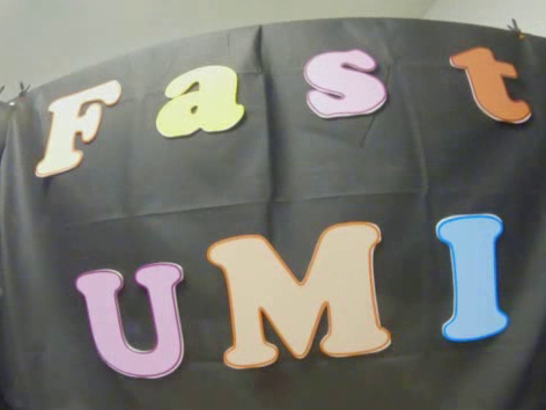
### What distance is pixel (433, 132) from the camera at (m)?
0.818 m

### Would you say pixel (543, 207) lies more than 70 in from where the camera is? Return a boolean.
false

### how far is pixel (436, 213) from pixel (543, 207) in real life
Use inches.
11.2 in

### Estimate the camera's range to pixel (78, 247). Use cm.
87.4 cm

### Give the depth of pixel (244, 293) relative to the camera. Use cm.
76.3 cm

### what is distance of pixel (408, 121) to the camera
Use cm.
83.6 cm

